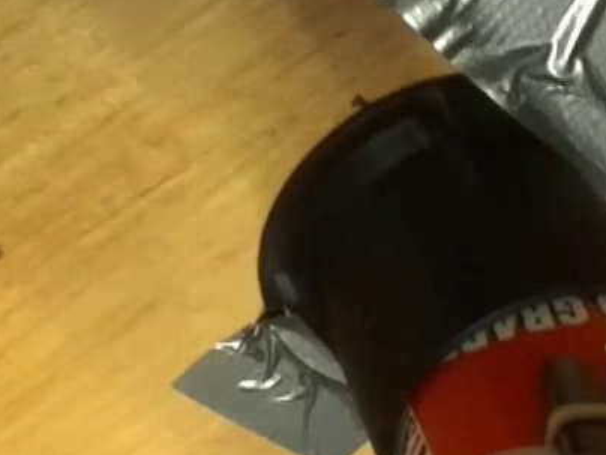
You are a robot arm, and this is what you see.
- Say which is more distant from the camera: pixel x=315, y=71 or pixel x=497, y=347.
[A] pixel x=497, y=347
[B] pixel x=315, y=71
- B
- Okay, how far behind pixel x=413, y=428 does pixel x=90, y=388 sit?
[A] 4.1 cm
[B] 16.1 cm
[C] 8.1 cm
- C
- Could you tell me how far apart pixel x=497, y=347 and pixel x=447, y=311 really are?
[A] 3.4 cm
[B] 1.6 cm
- B
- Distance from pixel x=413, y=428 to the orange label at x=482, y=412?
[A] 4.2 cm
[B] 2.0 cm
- B
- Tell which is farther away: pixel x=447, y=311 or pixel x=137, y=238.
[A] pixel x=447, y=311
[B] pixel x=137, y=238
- B
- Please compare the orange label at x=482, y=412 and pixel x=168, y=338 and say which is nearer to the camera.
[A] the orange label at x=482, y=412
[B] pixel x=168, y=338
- A
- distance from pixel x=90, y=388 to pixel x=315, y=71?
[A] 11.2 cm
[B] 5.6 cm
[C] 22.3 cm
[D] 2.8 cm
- A
